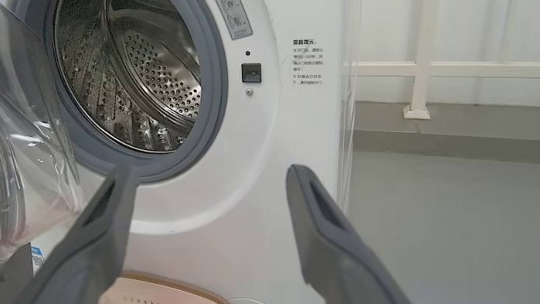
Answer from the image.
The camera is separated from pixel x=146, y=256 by 59 cm.
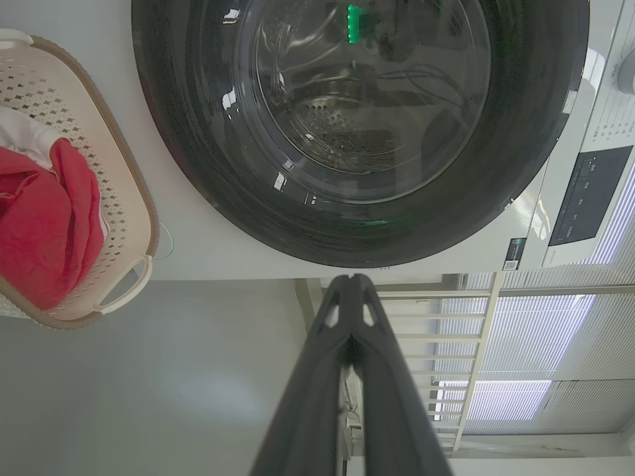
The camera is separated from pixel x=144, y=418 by 66 cm.
